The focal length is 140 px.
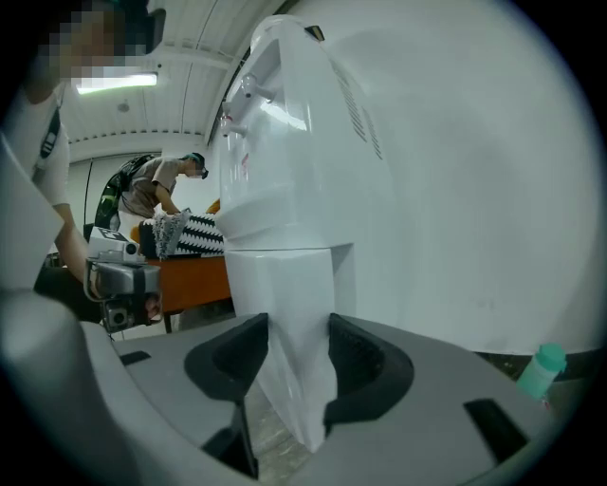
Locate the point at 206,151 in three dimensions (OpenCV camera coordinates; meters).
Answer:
(-2.089, -1.998, 2.457)

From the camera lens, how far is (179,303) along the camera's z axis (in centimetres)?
47.4

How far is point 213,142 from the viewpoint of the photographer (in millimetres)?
2310

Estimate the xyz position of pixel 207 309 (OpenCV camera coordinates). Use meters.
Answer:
(-0.656, 0.462, 0.830)

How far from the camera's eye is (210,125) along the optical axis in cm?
197.4

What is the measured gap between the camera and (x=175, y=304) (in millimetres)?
461

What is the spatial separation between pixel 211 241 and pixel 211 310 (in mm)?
595

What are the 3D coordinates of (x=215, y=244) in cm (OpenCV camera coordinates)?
(-37.0, 0.6, 55.8)

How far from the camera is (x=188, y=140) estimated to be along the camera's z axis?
2.187 meters

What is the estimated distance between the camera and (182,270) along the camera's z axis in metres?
0.488

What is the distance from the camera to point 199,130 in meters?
2.180

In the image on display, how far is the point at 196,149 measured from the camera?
2.330 meters

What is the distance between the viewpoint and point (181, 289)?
48.4 centimetres

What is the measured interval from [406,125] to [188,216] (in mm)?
804

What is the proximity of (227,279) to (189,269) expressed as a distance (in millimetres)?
179
